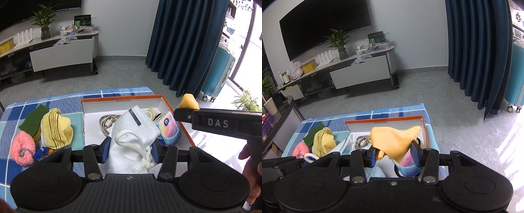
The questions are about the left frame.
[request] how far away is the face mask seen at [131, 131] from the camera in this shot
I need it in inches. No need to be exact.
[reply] around 5 in
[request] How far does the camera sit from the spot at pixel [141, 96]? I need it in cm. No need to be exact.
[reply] around 33 cm
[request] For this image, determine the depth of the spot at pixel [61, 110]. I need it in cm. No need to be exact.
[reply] around 31 cm
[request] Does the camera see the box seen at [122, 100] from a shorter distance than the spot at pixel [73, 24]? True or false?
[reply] true
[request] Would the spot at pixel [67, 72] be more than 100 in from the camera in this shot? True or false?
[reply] false
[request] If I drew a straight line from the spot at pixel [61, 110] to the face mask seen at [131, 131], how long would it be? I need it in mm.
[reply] around 279 mm
